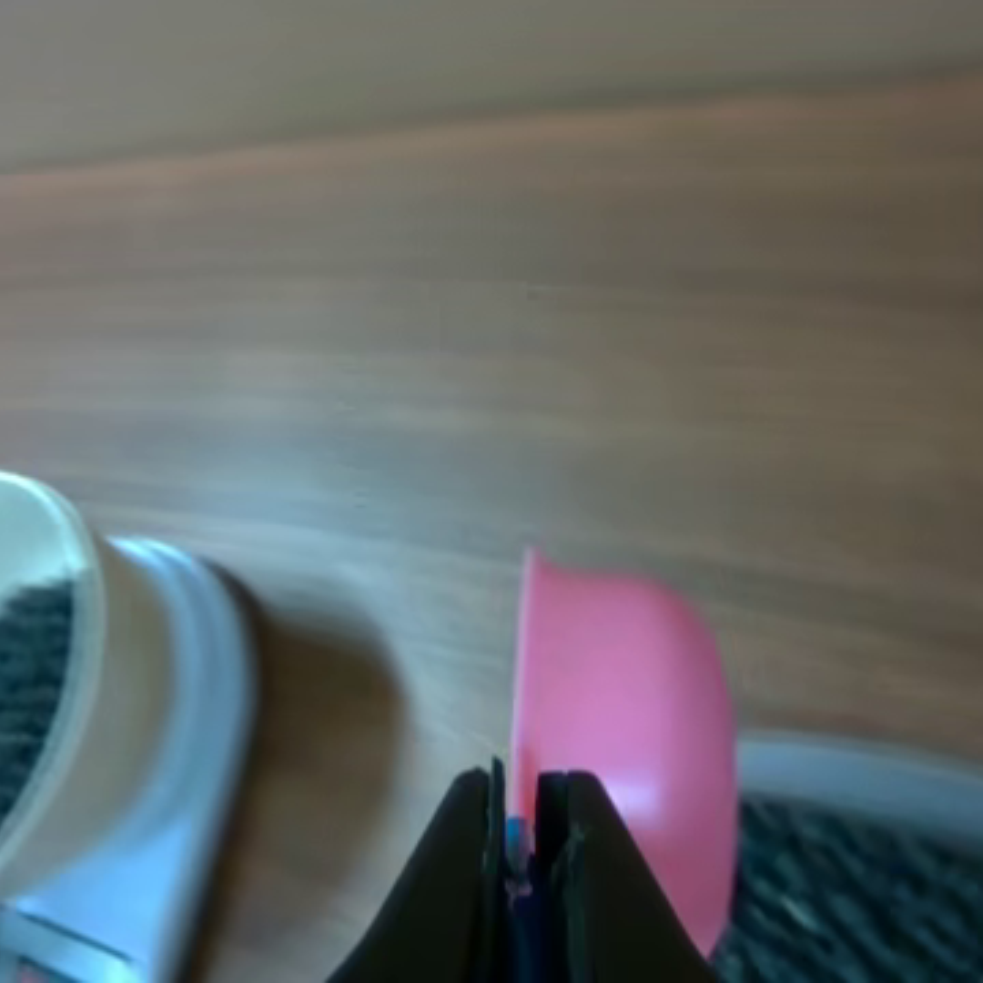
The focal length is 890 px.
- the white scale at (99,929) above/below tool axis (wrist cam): 0.229 meters down
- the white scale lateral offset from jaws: 0.170 meters to the left
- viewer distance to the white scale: 0.344 meters
